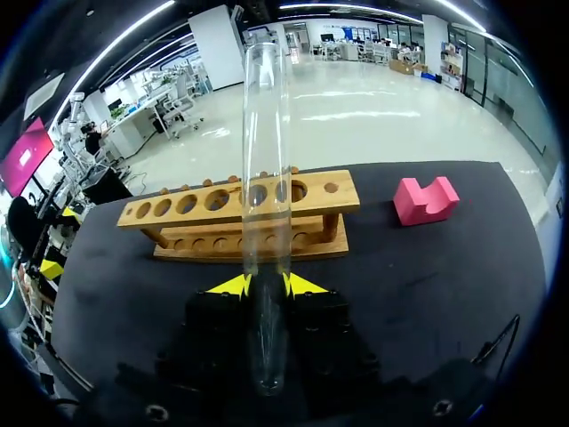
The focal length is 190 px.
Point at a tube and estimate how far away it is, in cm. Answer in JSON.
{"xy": [265, 197], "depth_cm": 8.4}
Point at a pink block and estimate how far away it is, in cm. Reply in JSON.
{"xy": [431, 204], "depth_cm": 16.5}
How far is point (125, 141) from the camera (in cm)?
241.7
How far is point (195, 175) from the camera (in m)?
1.717
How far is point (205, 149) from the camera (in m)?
2.031
